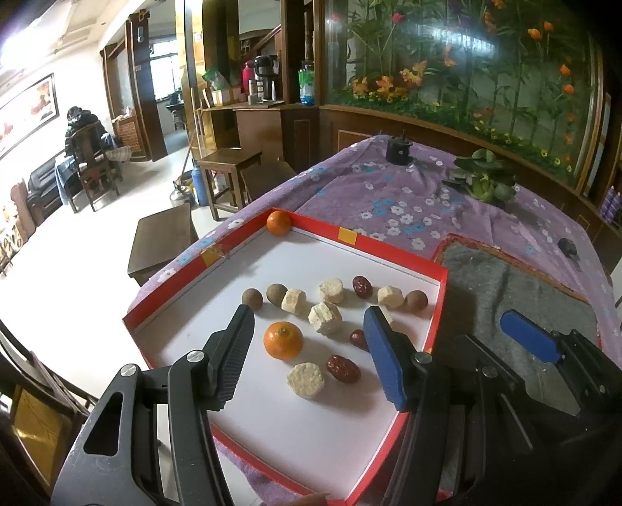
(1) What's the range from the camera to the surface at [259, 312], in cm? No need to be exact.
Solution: 23 cm
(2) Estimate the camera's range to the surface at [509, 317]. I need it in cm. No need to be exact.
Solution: 12 cm
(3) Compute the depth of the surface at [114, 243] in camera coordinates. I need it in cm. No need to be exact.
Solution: 149 cm
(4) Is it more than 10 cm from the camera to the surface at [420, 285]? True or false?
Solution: True
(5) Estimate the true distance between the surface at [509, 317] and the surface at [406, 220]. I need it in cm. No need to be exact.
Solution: 27 cm
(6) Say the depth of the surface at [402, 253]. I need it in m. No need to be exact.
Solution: 0.27 m
